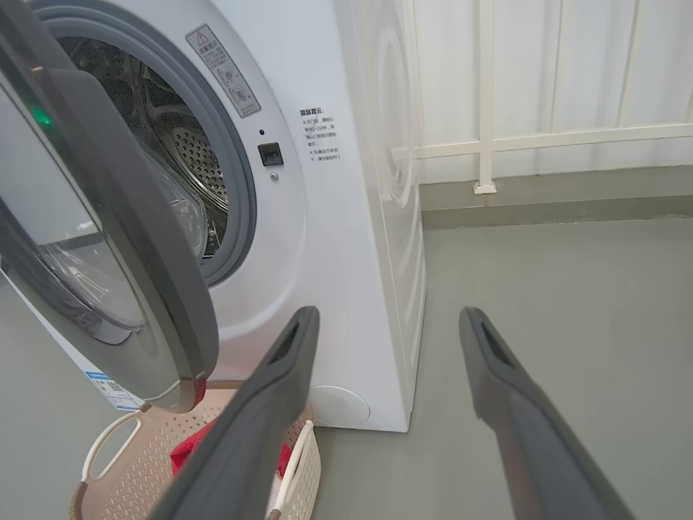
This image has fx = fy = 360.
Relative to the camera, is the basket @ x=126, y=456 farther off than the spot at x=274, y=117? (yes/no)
Yes
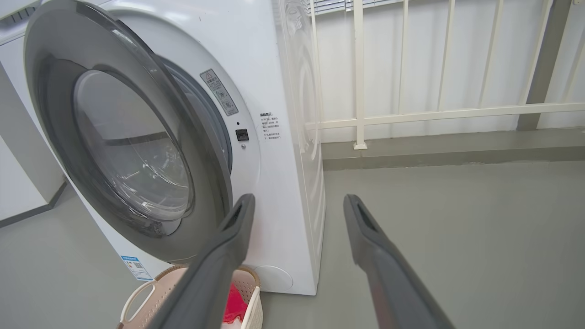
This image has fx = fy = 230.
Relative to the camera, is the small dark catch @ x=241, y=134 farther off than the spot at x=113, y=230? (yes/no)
No
